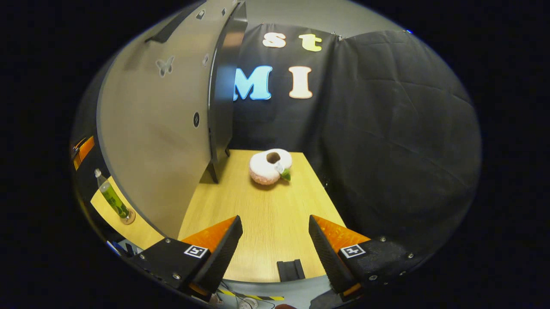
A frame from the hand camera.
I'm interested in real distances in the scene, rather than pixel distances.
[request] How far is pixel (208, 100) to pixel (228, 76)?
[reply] 23.2 cm
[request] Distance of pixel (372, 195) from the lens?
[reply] 58.0 cm
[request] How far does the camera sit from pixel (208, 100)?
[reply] 33.3 cm
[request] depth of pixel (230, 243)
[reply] 9.6 cm
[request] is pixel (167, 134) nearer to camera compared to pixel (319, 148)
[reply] Yep
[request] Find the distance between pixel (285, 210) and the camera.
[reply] 39.6 cm
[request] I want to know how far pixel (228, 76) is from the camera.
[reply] 45.5 cm
